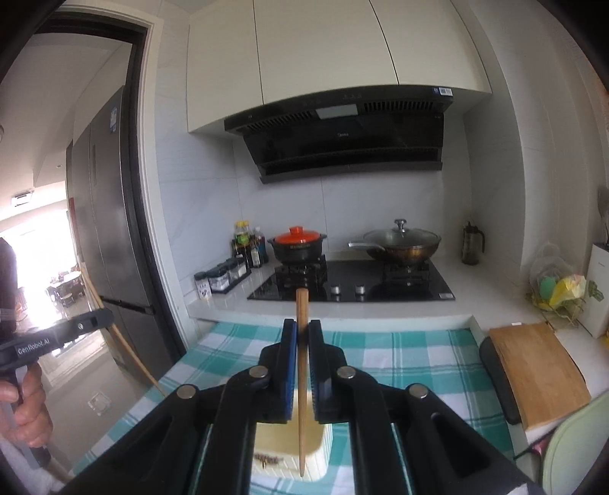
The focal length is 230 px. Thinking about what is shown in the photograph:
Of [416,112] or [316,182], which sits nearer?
[416,112]

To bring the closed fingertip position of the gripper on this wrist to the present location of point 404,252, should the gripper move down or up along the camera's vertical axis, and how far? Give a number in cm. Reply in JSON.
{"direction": "up", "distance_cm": 7.3}

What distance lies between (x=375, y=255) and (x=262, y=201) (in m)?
0.723

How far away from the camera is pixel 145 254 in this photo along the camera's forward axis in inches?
29.82

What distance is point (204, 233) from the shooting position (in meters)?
1.001

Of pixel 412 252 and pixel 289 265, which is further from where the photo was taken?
pixel 289 265

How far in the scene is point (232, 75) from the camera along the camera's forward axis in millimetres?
704

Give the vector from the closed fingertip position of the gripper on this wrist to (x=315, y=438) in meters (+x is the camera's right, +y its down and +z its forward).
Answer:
(0.019, 0.206, 0.129)

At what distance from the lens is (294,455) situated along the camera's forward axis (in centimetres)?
23.2

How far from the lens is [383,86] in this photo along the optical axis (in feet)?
1.948

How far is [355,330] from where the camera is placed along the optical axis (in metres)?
0.673

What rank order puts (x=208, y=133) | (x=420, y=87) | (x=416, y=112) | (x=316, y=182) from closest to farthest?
1. (x=420, y=87)
2. (x=416, y=112)
3. (x=208, y=133)
4. (x=316, y=182)

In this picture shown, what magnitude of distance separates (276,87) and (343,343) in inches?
35.71

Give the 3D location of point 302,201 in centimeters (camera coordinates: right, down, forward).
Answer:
(0.9, -32.4, 119.9)

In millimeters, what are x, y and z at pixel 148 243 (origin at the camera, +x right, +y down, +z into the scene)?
(-566, -73, 736)

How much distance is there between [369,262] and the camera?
108.9cm

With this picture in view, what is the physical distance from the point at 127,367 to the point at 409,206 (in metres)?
2.259

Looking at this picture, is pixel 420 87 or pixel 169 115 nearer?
pixel 420 87

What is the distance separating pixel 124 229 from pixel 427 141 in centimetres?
135.4

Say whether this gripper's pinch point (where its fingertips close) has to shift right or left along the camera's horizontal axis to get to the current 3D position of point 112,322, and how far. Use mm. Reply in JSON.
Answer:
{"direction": "left", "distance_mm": 182}

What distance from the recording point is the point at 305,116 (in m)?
0.797

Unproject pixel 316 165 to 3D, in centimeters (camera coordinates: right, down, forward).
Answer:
(7.4, -45.8, 103.1)

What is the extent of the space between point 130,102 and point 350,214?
1.155 m

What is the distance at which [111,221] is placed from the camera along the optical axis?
818mm

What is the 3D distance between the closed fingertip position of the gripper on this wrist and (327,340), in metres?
0.567

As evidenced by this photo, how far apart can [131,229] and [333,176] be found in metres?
0.968

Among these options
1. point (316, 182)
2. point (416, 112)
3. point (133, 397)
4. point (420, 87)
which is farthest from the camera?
point (133, 397)
